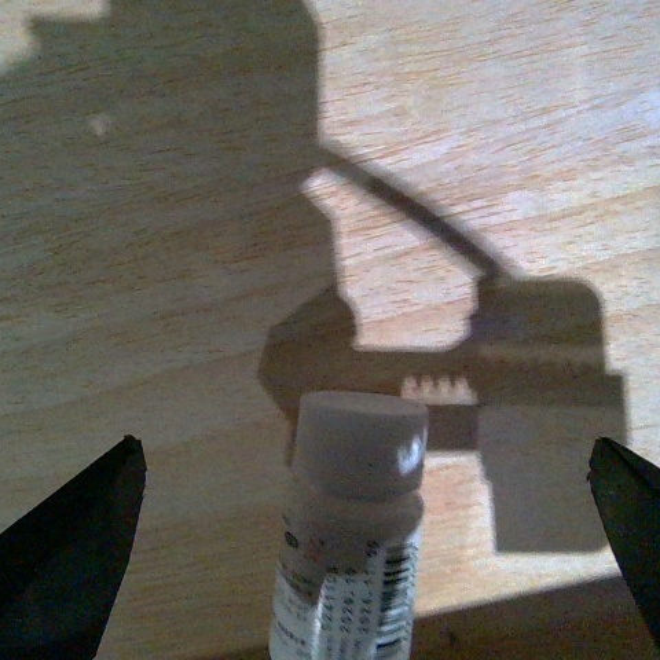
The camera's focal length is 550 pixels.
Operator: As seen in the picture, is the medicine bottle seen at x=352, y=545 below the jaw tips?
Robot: Yes
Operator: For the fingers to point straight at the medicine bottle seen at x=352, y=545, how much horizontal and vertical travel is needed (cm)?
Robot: Left by 0.2 cm / down by 1.3 cm
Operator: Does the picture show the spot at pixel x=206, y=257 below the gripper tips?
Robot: No
